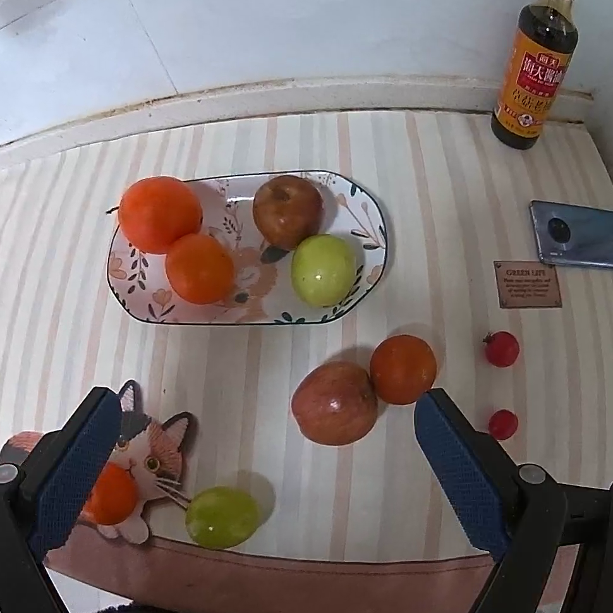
To bring the green apple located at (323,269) to the phone, is the motion to the right or to the left in the image?
1) left 2) right
-> 2
which direction does the green apple need to be dragged to reach the sauce bottle, right or left?
1) right 2) left
-> 1
If someone slid the green apple over to the sauce bottle, would it travel up or down in the frame?
1) down 2) up
-> 2
Is the green apple narrow enough for fingers limited to a 11 cm opening?
1) No 2) Yes
-> 2
What 3D move in camera directions (left/right, up/down, forward/back) takes the phone located at (572,235) to the position of the small red fruit located at (502,349)?
1) 12.4 cm to the right, then 10.7 cm up, then 3.3 cm back 2) 12.4 cm to the left, then 10.7 cm down, then 3.3 cm back 3) 12.4 cm to the left, then 10.7 cm up, then 3.3 cm back 4) 12.4 cm to the right, then 10.7 cm down, then 3.3 cm back
-> 2
